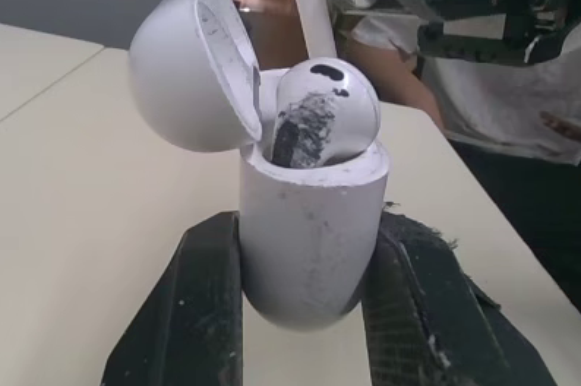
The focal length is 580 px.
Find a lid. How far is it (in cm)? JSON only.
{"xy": [192, 59], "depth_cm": 6.9}
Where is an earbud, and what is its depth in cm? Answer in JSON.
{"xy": [327, 100], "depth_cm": 7.7}
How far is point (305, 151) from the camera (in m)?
0.076
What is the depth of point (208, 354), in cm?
6.3
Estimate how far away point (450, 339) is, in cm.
6.3
